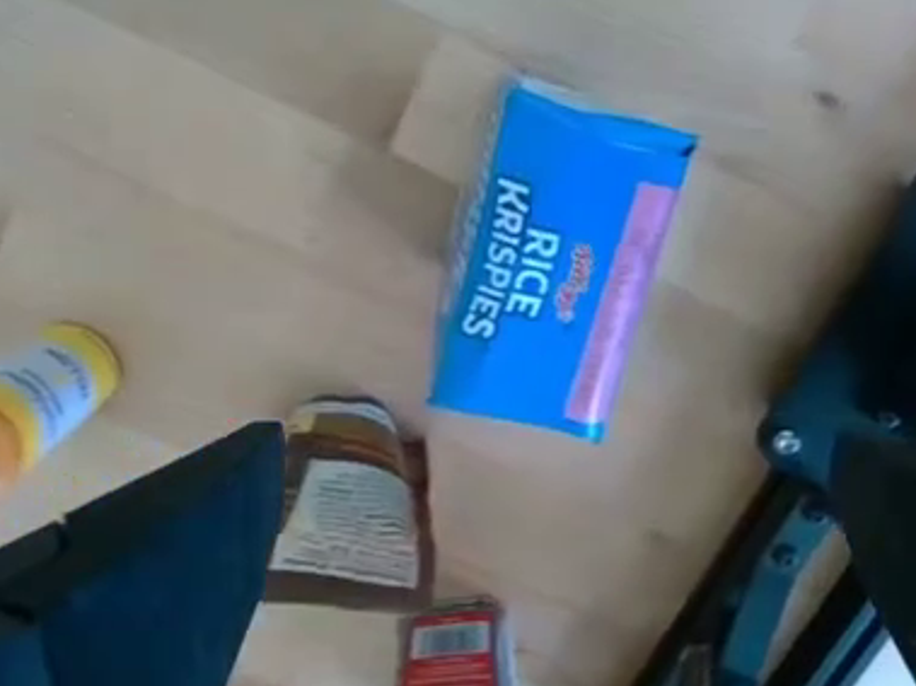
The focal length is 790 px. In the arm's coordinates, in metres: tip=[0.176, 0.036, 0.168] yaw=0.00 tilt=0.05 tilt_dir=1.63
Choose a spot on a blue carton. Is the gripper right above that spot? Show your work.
Blue carton: pixel (561, 291)
Where the gripper would land: (545, 327)
Gap right in the image ≈ 0.003 m
Gap up in the image ≈ 0.008 m
Image right, in the arm's axes = (cos(yaw), sin(yaw)) = (cos(0.00), sin(0.00)) = (1.000, 0.000)
Image up, in the arm's axes = (-sin(yaw), cos(yaw)) = (0.000, 1.000)
Move = gap right * image right + gap up * image up = 0.003 * (1.000, 0.000) + 0.008 * (0.000, 1.000) = (0.003, 0.008) m
Target = tip + move = (0.176, 0.036) + (0.003, 0.008) = (0.179, 0.044) m
Length of the move = sqrt(0.003^2 + 0.008^2) = 0.009 m
Lined up (within 0.02 m)? 0.009 < 0.02, so yes
